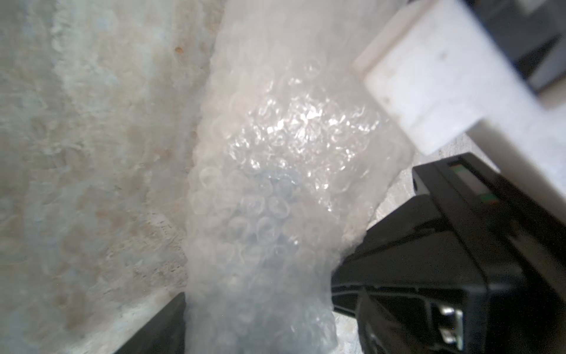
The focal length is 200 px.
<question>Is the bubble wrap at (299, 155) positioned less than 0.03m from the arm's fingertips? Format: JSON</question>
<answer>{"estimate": false}</answer>
